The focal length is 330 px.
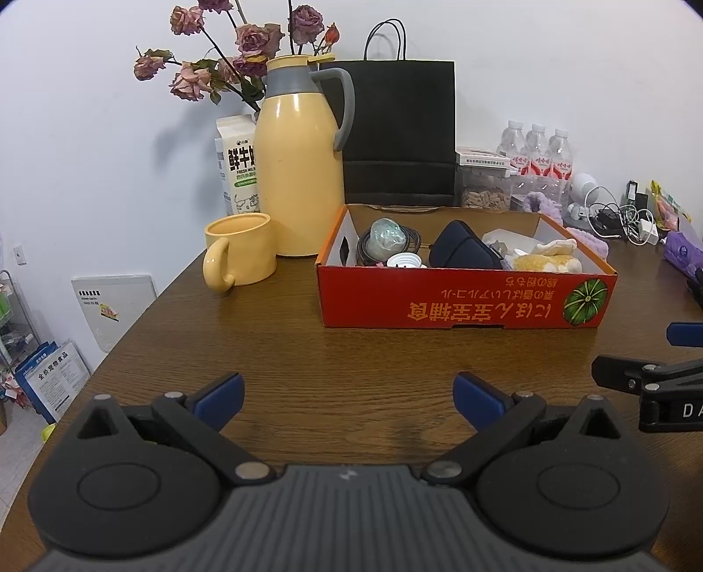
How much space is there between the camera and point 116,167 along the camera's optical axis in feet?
2.282

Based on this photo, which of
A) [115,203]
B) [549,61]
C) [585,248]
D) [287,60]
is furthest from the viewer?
[115,203]

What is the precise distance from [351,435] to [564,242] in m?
0.305

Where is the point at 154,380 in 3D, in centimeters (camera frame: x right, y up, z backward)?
(-19.0, -8.4, -27.2)

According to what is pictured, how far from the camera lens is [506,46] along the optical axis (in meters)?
0.510

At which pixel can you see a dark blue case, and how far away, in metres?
(466, 251), 0.347 metres

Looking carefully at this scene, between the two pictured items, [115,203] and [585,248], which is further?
[115,203]

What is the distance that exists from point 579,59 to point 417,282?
0.763 metres

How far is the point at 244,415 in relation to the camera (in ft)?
0.785

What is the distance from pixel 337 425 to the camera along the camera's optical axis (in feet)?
0.753

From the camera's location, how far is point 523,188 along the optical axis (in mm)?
630

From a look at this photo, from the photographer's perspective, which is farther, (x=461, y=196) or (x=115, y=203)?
(x=115, y=203)

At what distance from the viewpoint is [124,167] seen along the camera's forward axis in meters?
0.696

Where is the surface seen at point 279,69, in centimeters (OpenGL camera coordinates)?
(-10.2, 32.4, -38.8)

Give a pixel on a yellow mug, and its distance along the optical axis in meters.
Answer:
(240, 258), 0.410 meters

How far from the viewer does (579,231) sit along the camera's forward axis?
456 mm

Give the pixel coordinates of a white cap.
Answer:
[404, 261]

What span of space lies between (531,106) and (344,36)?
1.454ft

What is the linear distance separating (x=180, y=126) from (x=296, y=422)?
75.1cm

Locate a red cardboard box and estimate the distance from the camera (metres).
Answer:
[462, 304], 0.305 metres

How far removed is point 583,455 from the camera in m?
0.054
